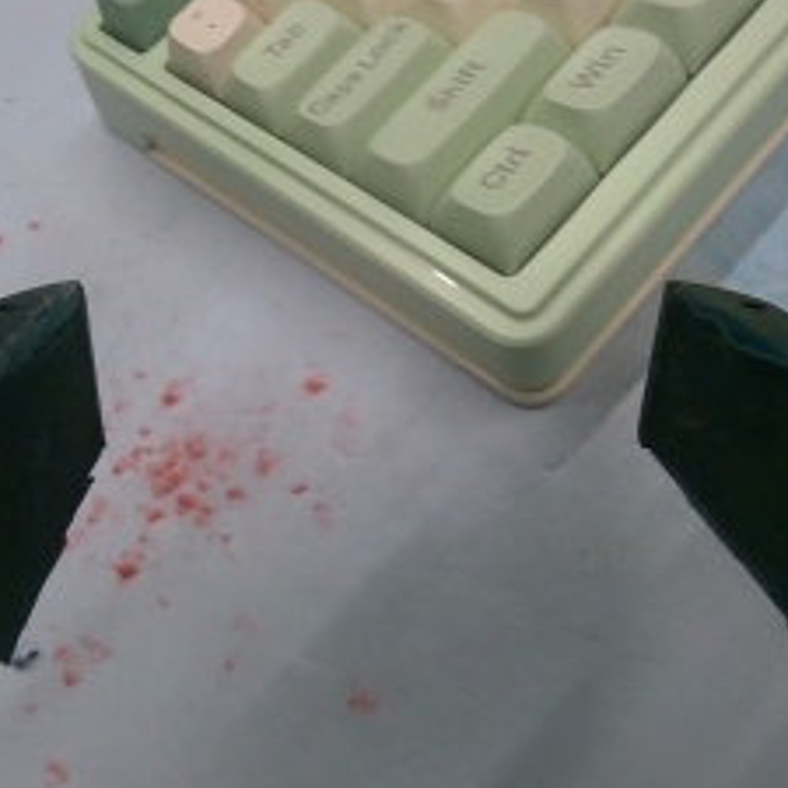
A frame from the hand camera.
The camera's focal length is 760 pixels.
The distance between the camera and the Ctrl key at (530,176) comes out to 11.8 centimeters.
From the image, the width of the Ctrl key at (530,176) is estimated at 2.2 centimeters.
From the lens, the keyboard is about 12.7 centimeters away.
